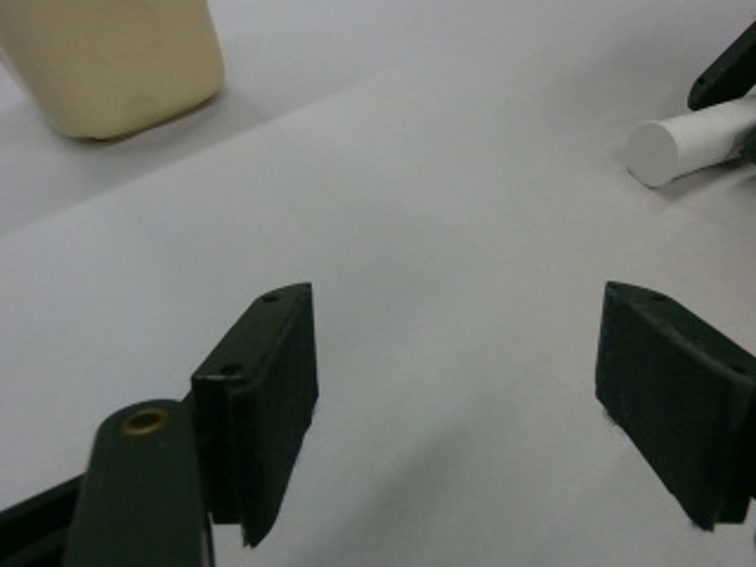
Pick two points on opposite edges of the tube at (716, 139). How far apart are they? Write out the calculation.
Physical size ≈ 2.2 cm
Endpoints: (707, 110), (723, 159)
Size in pixels = √((723 − 707)² + (159 − 110)²) = 52 px
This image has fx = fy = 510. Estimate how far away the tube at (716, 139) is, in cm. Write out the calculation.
Distance = focal length × physical size / size in pixels = 510 × 2.2 / 52 = 21.6 cm
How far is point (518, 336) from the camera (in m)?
0.17
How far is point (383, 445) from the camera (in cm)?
14.5
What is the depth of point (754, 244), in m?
0.20
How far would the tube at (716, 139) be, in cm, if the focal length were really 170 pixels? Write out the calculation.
Distance = focal length × physical size / size in pixels = 170 × 2.2 / 52 = 7.2 cm
